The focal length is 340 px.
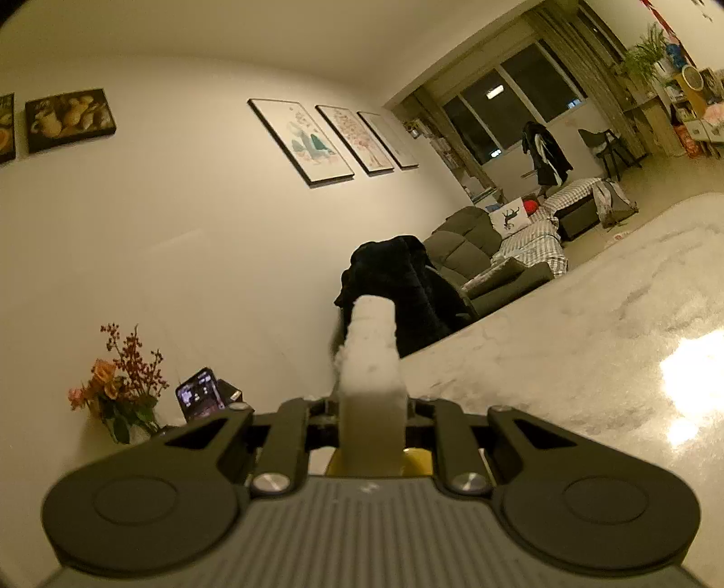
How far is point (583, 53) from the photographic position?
108.96 inches

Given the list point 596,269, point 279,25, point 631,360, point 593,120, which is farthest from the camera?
point 593,120

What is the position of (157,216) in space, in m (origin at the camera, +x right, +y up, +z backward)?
(-0.791, 0.316, -1.030)

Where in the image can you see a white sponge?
[373, 362]

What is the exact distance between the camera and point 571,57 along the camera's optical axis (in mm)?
2893

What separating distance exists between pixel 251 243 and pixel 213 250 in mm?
185

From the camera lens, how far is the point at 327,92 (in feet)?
8.238

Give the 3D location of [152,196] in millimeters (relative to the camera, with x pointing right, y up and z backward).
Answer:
(-839, 406, -1037)

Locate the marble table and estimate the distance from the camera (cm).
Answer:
(588, 362), 26.5 cm

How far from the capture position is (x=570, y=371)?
27.6 cm

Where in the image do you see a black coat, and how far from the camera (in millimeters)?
[398,280], 1180 millimeters

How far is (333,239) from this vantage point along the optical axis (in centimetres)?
169.3

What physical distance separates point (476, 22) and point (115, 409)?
418.8 cm

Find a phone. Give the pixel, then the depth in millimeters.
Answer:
[200, 393], 446 millimeters

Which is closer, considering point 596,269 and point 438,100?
point 596,269

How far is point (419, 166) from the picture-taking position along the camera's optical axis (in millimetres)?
3134

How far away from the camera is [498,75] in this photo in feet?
11.510

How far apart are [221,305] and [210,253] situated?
0.212m

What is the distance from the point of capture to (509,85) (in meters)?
3.514

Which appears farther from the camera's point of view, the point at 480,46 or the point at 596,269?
the point at 480,46

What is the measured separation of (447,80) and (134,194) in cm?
422.4
